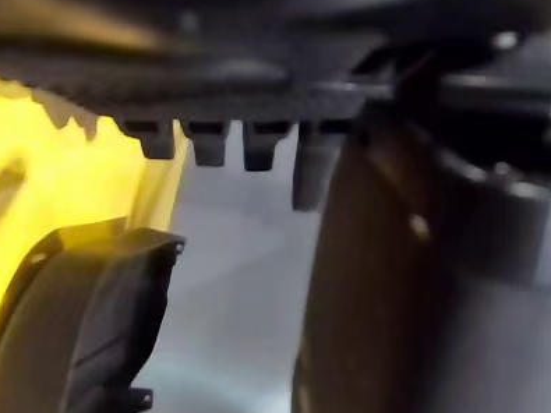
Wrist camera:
### depth from camera for the surface at column 271, row 126
Give it in inches. Tell me briefly.
It's 4.0 inches away.

### Estimate how far from the lens the surface at column 423, row 13 is. Give it in inches. Tell me briefly.
Roughly 1.9 inches.

### Tell me the distance between the surface at column 41, row 292 and the surface at column 424, row 357. Give it in inches. Tell me briefly.
Best guess: 8.3 inches.

### How much distance separates the camera from the surface at column 36, row 316? Give it in inches. Tell me briefly.
7.9 inches or so.

### Which of these two is further from the camera: the surface at column 4, row 141, the surface at column 74, row 168? Tell me briefly.
The surface at column 74, row 168, it's more distant.

### Depth reading at the surface at column 41, row 292? Give it in inches. Tell me briefly.
Depth: 8.1 inches.

